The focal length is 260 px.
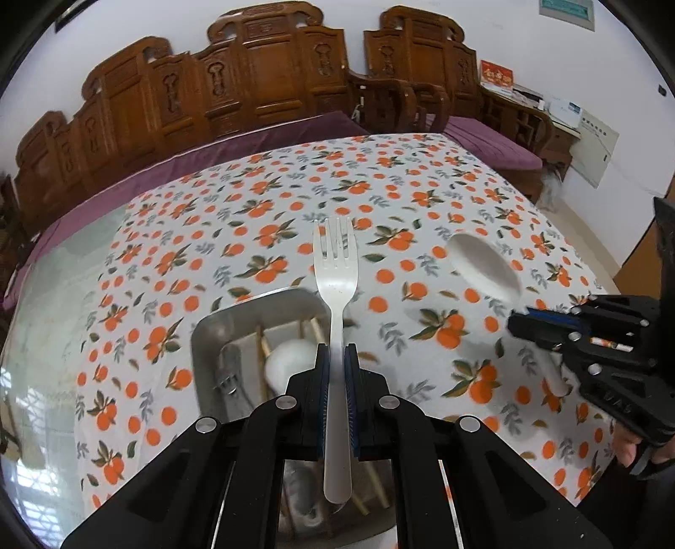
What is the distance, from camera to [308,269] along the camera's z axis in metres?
0.310

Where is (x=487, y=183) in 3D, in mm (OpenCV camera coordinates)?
(313, -215, 443)

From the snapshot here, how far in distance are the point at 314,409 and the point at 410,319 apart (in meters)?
0.204

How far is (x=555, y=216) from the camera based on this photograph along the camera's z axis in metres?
1.223

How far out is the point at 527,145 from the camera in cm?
88.9

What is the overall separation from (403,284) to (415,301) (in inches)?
1.07

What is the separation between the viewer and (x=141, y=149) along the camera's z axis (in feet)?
2.743

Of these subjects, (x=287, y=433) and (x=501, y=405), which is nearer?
(x=287, y=433)

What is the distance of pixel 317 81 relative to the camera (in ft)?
2.982

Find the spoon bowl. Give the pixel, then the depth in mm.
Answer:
[485, 266], 140 mm

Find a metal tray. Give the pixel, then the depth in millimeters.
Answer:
(211,334), 224 millimeters

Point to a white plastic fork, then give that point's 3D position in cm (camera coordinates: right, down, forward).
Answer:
[336,270], at (-0.1, -1.0, 15.8)

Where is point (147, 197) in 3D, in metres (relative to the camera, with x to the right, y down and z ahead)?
(-0.441, -0.208, 0.459)

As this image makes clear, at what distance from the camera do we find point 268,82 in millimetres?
859

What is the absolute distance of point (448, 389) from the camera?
0.717 feet

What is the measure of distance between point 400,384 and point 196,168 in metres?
0.960

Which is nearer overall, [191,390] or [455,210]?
[191,390]

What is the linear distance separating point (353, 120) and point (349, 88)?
19.6cm

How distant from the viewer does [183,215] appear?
1.313ft

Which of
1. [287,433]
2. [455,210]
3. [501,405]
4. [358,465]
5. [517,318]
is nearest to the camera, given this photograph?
[287,433]
